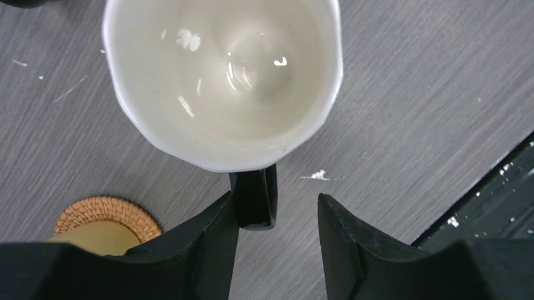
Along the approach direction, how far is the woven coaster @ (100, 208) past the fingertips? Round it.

The woven coaster @ (100, 208) is 4 cm ahead.

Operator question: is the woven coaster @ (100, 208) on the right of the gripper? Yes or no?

No

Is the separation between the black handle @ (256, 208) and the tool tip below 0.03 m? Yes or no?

Yes

